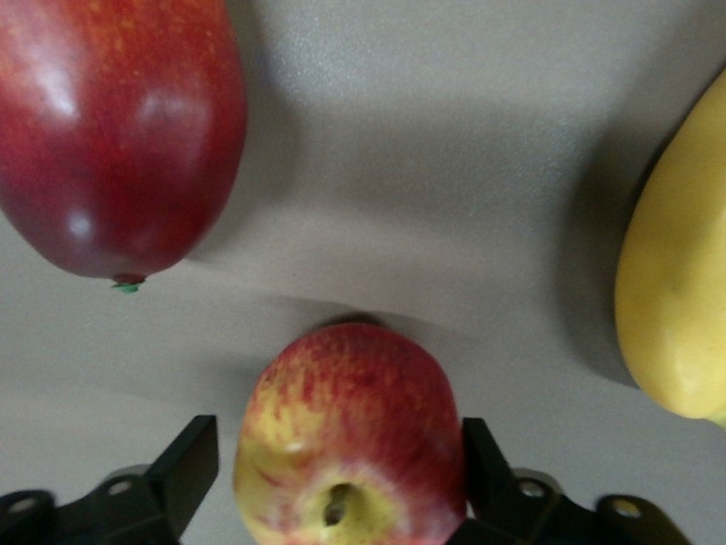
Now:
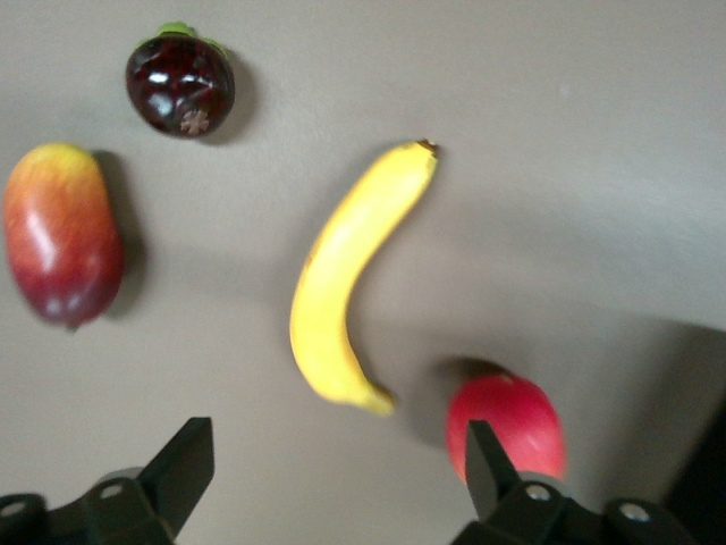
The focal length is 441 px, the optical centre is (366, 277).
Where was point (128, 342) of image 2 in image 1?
[232, 305]
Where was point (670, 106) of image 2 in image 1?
out of view
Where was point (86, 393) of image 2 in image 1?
[143, 402]
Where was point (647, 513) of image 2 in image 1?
on the gripper
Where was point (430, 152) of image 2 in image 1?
out of view
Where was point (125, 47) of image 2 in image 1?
out of view
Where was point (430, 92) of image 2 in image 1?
out of view
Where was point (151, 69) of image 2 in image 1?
out of view
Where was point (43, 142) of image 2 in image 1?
out of view
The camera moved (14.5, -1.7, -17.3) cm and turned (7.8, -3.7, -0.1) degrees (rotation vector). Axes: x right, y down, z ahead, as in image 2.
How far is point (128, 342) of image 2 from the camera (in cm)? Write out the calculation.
Match in image 1: (232, 305)
Lens distortion: small
With the camera's turn undone = (232, 305) rotated by (-7.8, 3.7, 0.1) degrees = (260, 365)
Parallax in x = 260 - 128 = 132 px
Pixels from centre = 260 - 366 = -106 px
Depth = (focal length · move right - pixels from centre · move ahead) / parallax = (441 · 14.5 - (-106) · (-17.3)) / 132 = (6394.5 - 1833.8) / 132 = 4560.7 / 132 = 34.6 cm
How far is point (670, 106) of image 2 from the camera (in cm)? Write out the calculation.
Match in image 1: out of view, so can't triangulate
Depth ≈ 27.4 cm
